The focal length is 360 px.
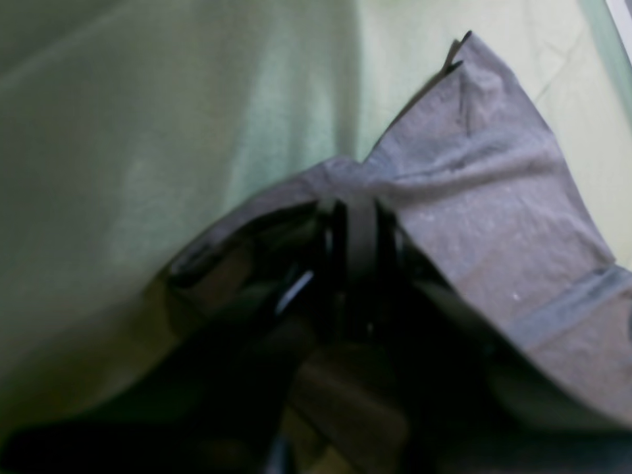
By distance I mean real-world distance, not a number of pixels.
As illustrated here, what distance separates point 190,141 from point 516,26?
0.327 meters

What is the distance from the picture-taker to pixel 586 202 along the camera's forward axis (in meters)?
0.371

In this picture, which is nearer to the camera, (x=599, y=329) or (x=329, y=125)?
(x=329, y=125)

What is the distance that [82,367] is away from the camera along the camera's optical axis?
17.2 centimetres

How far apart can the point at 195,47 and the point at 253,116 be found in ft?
0.151

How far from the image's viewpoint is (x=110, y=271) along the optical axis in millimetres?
181

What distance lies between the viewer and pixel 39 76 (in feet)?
0.577

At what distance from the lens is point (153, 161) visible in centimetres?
19.3

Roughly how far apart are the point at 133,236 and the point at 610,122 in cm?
52.8

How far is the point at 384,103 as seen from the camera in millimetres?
257

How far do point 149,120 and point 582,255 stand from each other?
41.6cm

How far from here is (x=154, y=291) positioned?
188 millimetres

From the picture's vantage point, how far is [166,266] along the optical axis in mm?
191

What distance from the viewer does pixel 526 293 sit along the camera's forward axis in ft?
1.031

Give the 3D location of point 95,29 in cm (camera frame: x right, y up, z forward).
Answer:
(-10.8, 10.3, 18.6)

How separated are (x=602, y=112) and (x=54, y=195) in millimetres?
535

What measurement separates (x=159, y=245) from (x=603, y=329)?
44.8cm

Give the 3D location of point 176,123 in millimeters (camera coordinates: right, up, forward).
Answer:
(-74, 61, 199)

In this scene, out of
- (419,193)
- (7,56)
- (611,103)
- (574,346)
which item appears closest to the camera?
(7,56)

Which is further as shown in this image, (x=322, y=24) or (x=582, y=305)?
(x=582, y=305)

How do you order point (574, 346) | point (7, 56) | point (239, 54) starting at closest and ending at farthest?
point (7, 56)
point (239, 54)
point (574, 346)

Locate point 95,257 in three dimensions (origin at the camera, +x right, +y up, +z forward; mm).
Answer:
(-104, -10, 179)

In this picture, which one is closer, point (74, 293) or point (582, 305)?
point (74, 293)
